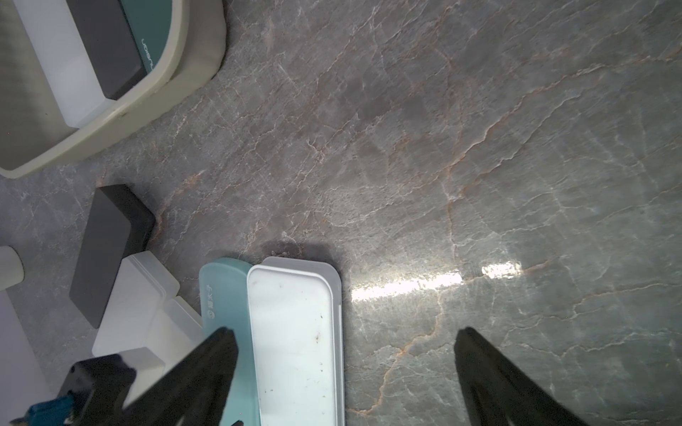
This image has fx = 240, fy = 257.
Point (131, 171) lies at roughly 11.5 inches from the camera.
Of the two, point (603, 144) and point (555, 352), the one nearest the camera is point (603, 144).
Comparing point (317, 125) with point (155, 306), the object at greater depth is point (155, 306).
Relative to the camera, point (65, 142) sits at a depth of 8.6 inches.
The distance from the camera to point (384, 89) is 7.3 inches.
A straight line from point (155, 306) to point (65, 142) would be 7.1 inches long.
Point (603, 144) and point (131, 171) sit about 17.6 inches from each other.
